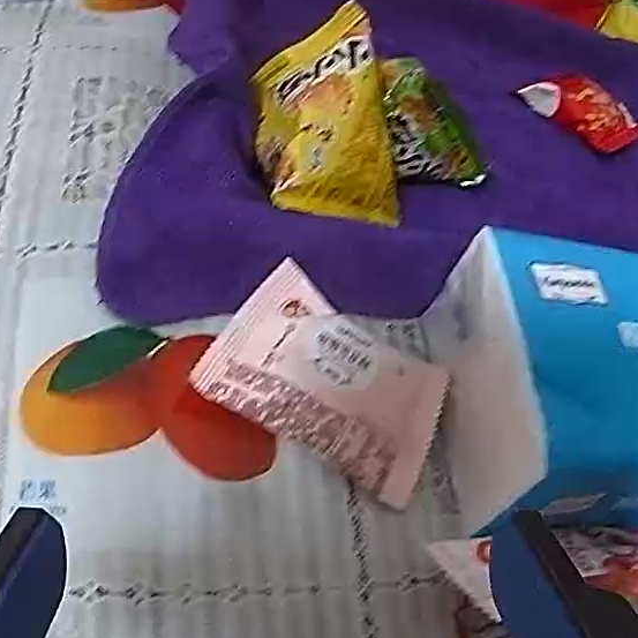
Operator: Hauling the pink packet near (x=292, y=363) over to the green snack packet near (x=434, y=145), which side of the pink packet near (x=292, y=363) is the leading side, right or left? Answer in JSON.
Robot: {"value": "right"}
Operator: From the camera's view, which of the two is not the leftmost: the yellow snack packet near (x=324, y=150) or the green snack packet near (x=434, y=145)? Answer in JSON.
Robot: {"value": "the green snack packet"}
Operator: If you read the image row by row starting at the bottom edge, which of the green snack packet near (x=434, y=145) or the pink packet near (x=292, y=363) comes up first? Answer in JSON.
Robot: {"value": "the pink packet"}
